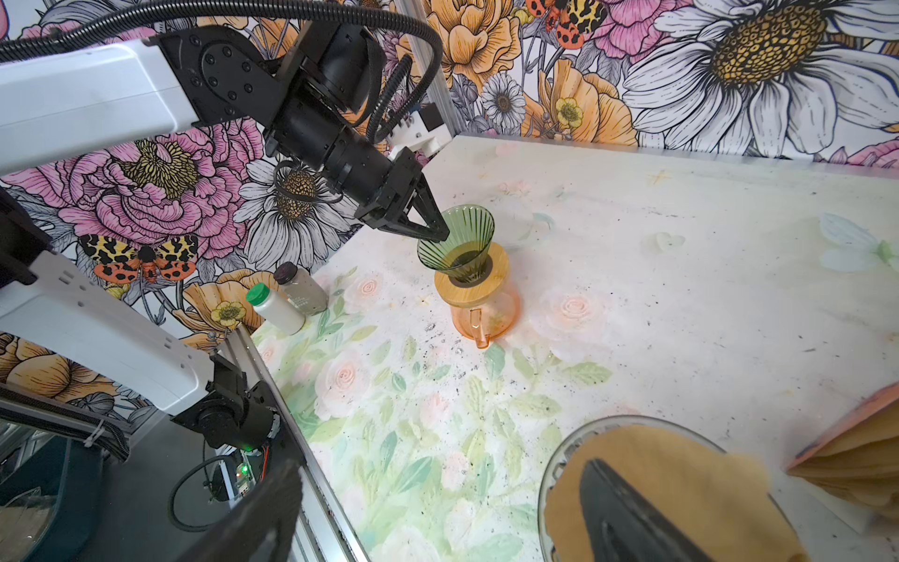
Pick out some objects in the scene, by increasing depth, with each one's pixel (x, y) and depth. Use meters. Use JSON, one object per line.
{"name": "brown paper coffee filter", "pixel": [721, 503], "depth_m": 0.152}
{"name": "white bottle green cap", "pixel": [259, 293], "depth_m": 0.569}
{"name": "gray bottle brown cap", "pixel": [283, 274], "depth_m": 0.575}

